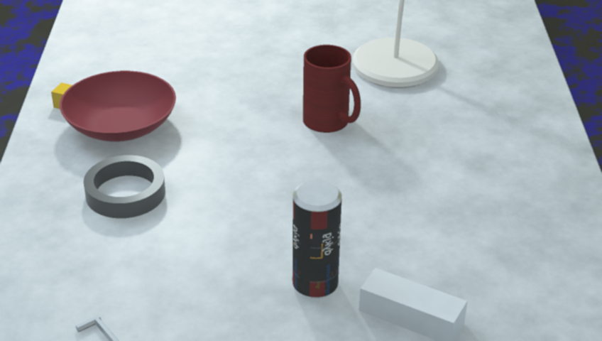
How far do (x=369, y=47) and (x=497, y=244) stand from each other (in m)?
0.461

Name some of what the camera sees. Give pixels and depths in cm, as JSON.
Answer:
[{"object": "bowl", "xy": [118, 104], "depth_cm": 150.7}]

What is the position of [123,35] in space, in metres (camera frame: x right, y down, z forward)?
(-0.284, -0.214, 1.679)

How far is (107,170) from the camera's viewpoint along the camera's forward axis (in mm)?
1362

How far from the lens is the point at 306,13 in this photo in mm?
1746

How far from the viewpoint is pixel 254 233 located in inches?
50.70

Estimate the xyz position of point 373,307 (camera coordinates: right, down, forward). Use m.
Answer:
(0.080, 0.151, 1.166)

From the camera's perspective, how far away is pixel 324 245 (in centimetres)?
114.6

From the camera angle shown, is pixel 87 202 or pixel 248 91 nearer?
pixel 87 202

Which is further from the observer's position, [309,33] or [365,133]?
[309,33]

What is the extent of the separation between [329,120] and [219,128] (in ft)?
0.507

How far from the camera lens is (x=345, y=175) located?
138.4cm

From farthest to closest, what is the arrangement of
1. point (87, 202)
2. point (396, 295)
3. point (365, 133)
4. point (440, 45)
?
point (440, 45) → point (365, 133) → point (87, 202) → point (396, 295)

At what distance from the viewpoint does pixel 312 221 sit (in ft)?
3.691

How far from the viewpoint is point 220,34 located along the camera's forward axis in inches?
66.36

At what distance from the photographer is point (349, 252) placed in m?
1.261

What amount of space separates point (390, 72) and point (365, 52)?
2.71 inches

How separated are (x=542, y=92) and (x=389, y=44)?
24.6cm
